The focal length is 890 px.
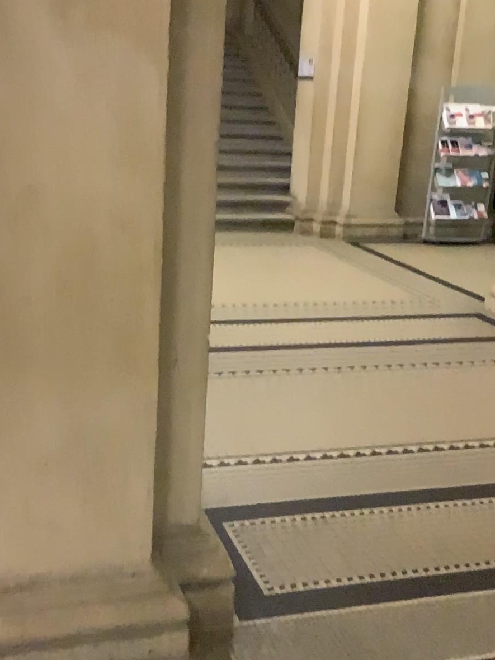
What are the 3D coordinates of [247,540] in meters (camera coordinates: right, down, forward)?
(0.00, 0.75, 3.20)

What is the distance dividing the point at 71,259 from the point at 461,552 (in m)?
1.86

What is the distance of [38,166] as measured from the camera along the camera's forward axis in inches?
81.3

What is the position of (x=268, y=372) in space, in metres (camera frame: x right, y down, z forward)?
(0.12, 0.24, 4.99)

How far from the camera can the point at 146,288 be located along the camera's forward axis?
223 cm

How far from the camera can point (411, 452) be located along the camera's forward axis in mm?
4054

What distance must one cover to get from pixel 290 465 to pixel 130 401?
5.57 ft

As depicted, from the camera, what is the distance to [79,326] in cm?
219

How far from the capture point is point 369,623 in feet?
8.94

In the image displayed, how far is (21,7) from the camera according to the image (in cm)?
196

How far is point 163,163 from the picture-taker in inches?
90.7

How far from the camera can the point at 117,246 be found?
2.16 m

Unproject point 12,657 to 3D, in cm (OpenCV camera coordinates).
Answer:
(-61, 85, 230)

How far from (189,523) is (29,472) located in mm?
576

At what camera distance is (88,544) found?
2362 millimetres
